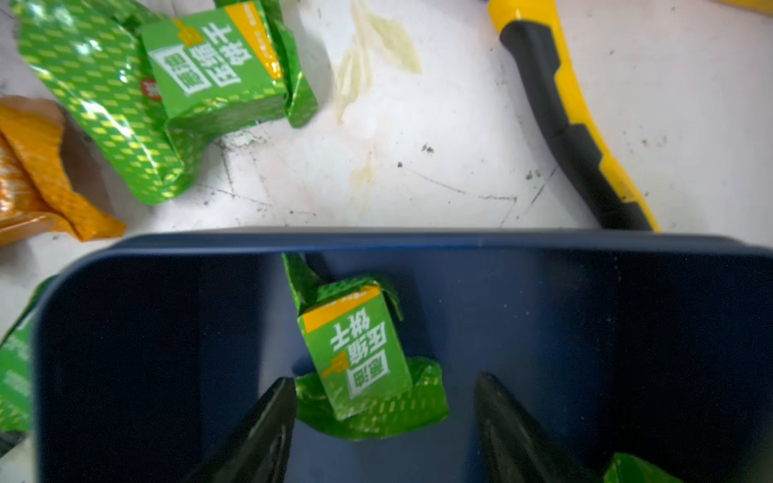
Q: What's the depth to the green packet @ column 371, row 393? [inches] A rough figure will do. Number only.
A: 4
